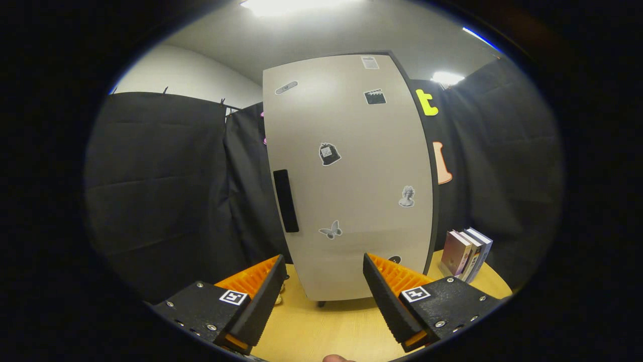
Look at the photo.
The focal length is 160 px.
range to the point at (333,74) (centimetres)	27.6
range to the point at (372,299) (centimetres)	46.0
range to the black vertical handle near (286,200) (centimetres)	31.5
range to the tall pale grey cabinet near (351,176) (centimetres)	30.3
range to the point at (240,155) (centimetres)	100.2
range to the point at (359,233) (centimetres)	31.6
